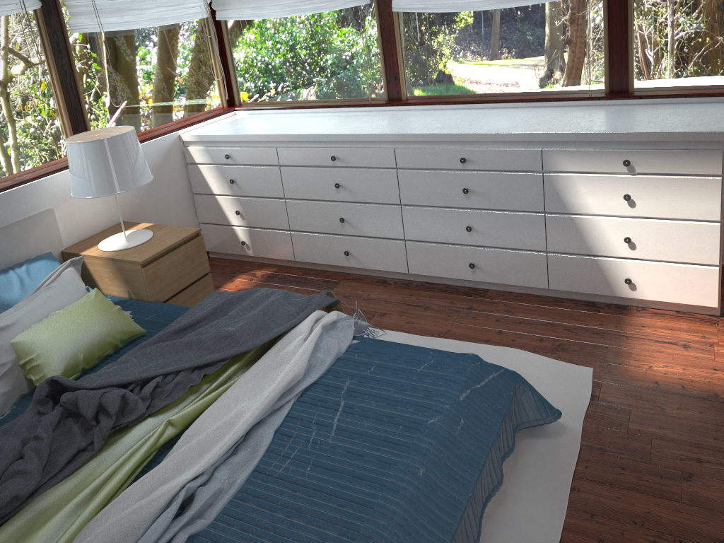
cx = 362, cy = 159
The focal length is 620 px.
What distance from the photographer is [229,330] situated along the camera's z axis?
7.66ft

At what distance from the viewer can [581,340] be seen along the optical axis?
2.78 m

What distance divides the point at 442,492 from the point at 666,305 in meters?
1.72

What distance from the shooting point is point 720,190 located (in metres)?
2.65

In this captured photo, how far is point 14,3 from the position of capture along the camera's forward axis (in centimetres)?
315

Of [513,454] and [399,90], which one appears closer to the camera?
[513,454]

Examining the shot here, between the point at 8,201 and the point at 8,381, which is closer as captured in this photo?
the point at 8,381

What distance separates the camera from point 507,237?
10.4ft

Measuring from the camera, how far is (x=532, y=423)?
2.19 metres

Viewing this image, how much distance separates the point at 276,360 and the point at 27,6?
2.29m

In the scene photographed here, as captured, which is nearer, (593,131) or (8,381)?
(8,381)

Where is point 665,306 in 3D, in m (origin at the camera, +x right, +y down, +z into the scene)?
(1.44, 0.70, 2.93)

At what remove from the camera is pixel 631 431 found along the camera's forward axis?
2205mm

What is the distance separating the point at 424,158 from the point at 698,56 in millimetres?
1497

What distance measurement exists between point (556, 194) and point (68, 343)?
223 centimetres

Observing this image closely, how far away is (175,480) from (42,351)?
93 centimetres

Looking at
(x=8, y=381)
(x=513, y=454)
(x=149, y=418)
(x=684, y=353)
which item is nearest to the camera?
(x=149, y=418)

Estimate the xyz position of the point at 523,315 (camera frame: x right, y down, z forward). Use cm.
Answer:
(80, 77, 304)

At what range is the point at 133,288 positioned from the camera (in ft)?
10.0

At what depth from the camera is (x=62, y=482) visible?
1781 mm

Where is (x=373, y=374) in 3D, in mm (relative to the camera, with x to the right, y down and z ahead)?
(42, 773, 2219)

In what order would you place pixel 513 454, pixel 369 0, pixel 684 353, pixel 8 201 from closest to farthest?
pixel 513 454
pixel 684 353
pixel 8 201
pixel 369 0

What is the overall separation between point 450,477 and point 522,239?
5.05ft
